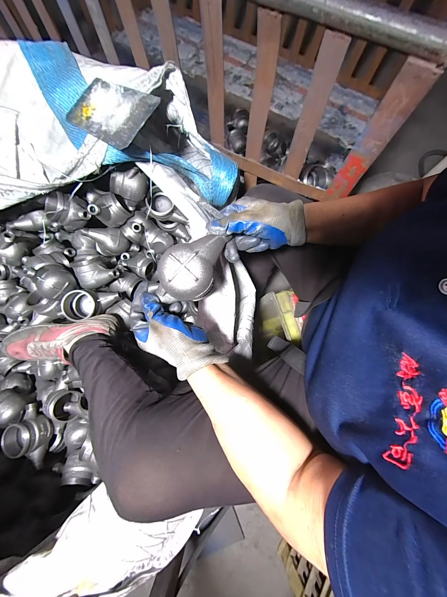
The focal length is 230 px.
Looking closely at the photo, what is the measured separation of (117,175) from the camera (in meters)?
0.552

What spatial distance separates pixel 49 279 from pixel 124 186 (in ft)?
0.941

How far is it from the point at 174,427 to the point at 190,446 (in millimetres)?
30

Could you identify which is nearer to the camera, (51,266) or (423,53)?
(423,53)

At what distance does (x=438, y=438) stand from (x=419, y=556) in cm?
6.1

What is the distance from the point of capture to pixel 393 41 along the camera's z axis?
29.3 centimetres

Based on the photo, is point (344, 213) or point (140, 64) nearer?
point (344, 213)

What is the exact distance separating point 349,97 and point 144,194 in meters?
1.166

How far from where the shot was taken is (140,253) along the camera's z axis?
29.47 inches

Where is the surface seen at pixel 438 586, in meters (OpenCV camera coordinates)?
(0.103, 0.138, 0.110)

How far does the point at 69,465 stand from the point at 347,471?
2.139ft

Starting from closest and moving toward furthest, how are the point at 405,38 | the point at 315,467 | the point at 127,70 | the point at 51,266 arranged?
the point at 315,467 → the point at 405,38 → the point at 127,70 → the point at 51,266

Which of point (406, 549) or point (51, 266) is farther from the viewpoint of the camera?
point (51, 266)

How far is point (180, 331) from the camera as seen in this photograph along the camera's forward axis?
0.290 m

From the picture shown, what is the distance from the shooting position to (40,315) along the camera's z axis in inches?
24.20

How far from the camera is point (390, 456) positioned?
143 millimetres

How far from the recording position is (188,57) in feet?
3.618

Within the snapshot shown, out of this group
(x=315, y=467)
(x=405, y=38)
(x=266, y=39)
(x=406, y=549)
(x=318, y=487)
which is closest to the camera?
(x=406, y=549)

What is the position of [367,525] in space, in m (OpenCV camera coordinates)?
(0.094, 0.147, 0.149)

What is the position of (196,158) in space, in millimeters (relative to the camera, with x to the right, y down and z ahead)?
(-76, -396, 645)

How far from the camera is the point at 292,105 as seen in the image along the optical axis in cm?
108.6

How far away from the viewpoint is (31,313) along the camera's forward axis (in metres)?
0.625

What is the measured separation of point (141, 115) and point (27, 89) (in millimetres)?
298
